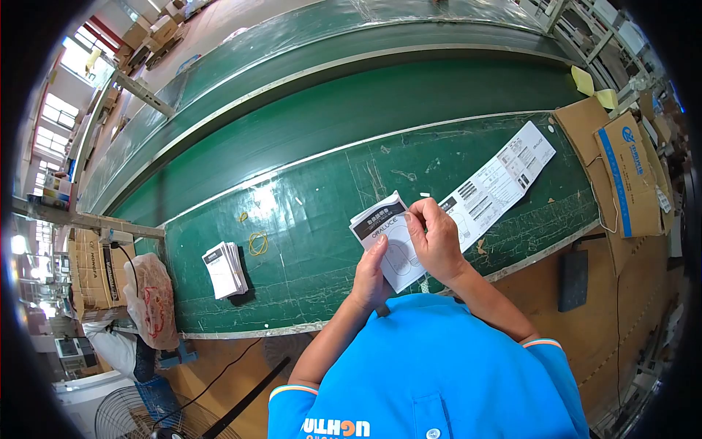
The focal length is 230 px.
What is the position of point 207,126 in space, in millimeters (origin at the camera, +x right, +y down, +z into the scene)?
(-505, -329, 581)

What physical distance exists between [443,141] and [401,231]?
1.135 ft

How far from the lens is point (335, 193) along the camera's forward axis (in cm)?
53.3

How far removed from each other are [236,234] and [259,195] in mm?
125

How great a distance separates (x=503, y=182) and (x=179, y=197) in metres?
1.002

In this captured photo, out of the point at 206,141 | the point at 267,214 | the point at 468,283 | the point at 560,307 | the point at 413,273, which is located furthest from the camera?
the point at 560,307

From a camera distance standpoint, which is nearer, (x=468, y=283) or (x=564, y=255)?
(x=468, y=283)

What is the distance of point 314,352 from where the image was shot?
309mm

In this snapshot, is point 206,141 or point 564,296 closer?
point 206,141

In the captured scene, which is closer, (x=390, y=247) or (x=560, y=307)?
(x=390, y=247)

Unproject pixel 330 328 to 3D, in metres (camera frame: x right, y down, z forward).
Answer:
(-0.041, 0.158, 0.315)

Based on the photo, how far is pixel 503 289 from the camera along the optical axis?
122.5 centimetres

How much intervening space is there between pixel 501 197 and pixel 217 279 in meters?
0.752

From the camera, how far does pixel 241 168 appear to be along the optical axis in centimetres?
59.2

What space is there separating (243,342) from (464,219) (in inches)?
63.89

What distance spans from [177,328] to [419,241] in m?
0.852

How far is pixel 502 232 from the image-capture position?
1.547 feet

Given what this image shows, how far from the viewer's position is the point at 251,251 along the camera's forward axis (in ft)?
1.780

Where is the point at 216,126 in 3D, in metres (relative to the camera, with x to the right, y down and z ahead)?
(-0.477, -0.331, 0.600)

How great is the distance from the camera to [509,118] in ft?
1.667

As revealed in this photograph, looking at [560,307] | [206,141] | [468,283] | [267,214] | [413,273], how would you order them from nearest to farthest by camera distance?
[468,283] → [413,273] → [267,214] → [206,141] → [560,307]

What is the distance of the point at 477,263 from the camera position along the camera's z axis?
18.56 inches

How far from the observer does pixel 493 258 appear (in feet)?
1.533
